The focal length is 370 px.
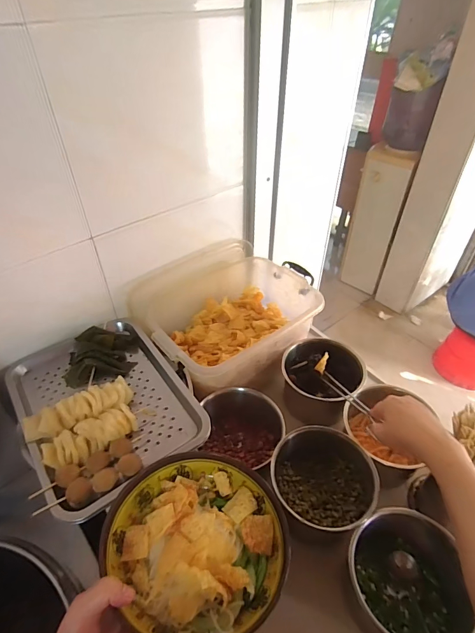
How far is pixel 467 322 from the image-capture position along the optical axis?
178.7 centimetres

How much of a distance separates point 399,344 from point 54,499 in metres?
2.021

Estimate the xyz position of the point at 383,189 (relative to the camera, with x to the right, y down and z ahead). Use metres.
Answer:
(0.784, -0.680, 2.008)

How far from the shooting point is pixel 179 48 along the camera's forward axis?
0.609m

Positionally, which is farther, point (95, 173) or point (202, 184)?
point (202, 184)

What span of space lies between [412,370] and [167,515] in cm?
196.6

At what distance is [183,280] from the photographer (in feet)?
2.871

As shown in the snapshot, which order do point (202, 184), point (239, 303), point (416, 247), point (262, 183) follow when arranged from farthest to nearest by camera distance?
point (416, 247) → point (239, 303) → point (262, 183) → point (202, 184)

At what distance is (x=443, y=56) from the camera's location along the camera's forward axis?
152.0cm

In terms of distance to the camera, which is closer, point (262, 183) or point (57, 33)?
point (57, 33)

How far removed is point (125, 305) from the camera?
31.53 inches

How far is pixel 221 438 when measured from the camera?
0.766 metres

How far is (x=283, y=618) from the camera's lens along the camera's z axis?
569 millimetres

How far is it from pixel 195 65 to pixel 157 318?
49.7cm

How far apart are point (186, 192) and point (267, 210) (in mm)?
241

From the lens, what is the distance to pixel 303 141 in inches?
42.25

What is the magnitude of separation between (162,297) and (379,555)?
0.654 metres

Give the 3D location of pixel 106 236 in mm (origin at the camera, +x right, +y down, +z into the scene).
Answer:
(-246, -150, 691)

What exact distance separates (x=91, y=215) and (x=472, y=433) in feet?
2.289

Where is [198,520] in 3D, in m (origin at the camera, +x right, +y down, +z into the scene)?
(-0.045, 0.238, 0.417)

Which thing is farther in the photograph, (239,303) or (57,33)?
(239,303)

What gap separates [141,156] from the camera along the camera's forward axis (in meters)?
0.662

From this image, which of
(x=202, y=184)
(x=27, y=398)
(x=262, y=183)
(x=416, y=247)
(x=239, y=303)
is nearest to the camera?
(x=27, y=398)
